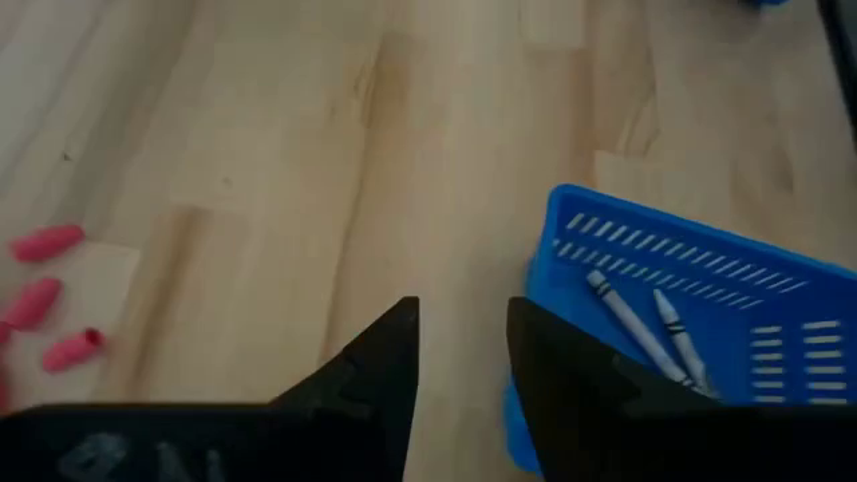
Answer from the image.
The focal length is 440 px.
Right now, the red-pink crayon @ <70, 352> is 18.0 centimetres from the gripper tips.
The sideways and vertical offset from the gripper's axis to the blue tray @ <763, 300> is 16.1 centimetres to the right and 4.7 centimetres down.
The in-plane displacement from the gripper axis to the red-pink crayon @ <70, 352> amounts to 16.3 centimetres to the left and 4.9 centimetres down.
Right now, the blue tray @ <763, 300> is 19.7 centimetres from the gripper tips.
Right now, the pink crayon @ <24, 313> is 19.9 centimetres from the gripper tips.
